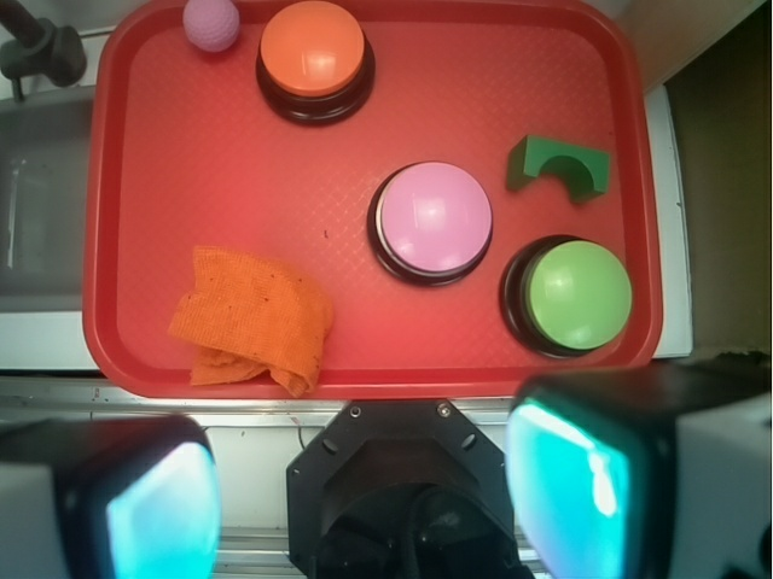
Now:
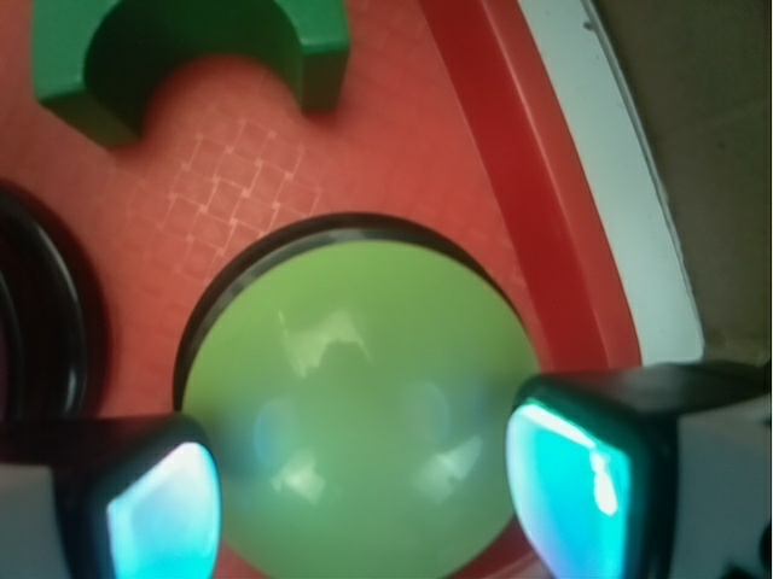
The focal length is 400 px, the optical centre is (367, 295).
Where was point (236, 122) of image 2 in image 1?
[548, 197]
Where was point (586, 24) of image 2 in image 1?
[677, 203]
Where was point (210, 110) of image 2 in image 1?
[542, 190]
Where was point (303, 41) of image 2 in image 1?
[595, 186]
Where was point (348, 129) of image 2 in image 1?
[583, 212]
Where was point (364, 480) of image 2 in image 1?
[576, 306]
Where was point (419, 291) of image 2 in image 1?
[605, 263]
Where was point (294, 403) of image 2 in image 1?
[566, 278]
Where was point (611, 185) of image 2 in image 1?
[669, 267]
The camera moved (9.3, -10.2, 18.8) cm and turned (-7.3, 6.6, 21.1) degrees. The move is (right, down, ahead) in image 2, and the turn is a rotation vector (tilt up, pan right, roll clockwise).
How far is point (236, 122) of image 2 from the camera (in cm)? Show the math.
In image 1: (548, 197)
Lens distortion: small
Corrected for the turn = (548, 197) rotated by (7.3, -6.6, -21.1) degrees = (447, 95)
Shift in x = 447 - 236 = 211 px
Pixels from centre = 447 - 367 = 80 px
Depth = (focal length · move right - pixels from centre · move ahead) / shift = (400 · 9.3 - 80 · 18.8) / 211 = (3720 - 1504) / 211 = 2216 / 211 = 10.5 cm
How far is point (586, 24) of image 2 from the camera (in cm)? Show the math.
In image 1: (677, 203)
Lens distortion: too large to triangulate
Depth by eye ≈ 11.9 cm
